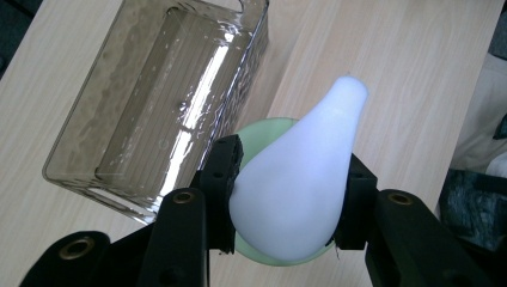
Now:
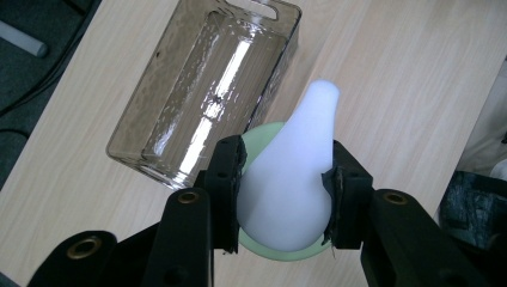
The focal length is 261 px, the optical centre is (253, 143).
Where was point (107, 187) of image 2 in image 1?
[54, 215]
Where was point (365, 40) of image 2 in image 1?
[341, 32]
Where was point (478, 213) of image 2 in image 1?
[483, 216]
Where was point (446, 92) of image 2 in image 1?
[432, 85]
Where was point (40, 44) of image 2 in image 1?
out of view
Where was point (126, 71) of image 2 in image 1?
[74, 78]
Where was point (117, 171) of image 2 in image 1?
[67, 195]
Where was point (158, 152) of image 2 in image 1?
[116, 170]
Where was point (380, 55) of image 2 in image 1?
[359, 48]
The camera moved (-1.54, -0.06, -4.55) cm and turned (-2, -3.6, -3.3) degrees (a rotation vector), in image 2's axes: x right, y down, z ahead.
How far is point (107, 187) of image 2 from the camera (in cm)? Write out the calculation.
Match in image 1: (54, 215)
Lens distortion: small
Without the rotation = (54, 215) rotated by (2, 3.6, 3.3) degrees = (77, 192)
Parallax in x = 77 - 107 = -30 px
Pixels from centre = 77 - 253 = -176 px
Depth = (focal length · move right - pixels from centre · move ahead) / parallax = (261 · (-1.54) - (-176) · (-4.55)) / (-30) = (-401.94 - 800.8) / (-30) = -1202.74 / (-30) = 40.1 cm
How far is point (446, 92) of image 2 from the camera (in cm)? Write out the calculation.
Match in image 1: (432, 85)
Lens distortion: small
Without the rotation = (432, 85) rotated by (2, 3.6, 3.3) degrees = (462, 84)
Parallax in x = 462 - 446 = 16 px
Pixels from centre = 462 - 253 = 209 px
Depth = (focal length · move right - pixels from centre · move ahead) / parallax = (261 · (-1.54) - 209 · (-4.55)) / 16 = (-401.94 - (-950.95)) / 16 = 549.01 / 16 = 34.3 cm
